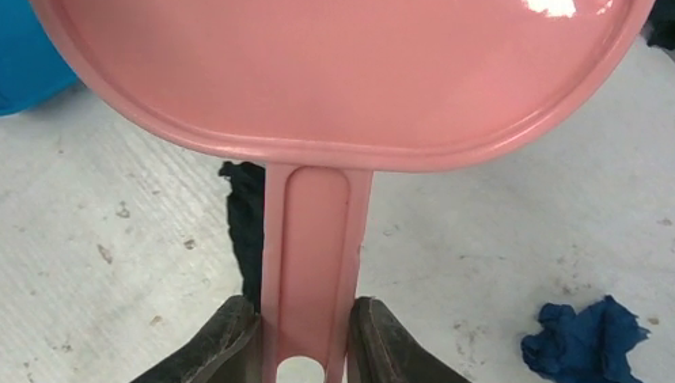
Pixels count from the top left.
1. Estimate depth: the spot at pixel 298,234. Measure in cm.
13.2 centimeters
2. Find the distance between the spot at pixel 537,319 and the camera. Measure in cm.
27.4 centimeters
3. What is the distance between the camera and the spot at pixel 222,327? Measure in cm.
11.2 centimeters
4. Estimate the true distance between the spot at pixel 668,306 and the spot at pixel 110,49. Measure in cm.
26.0 centimeters
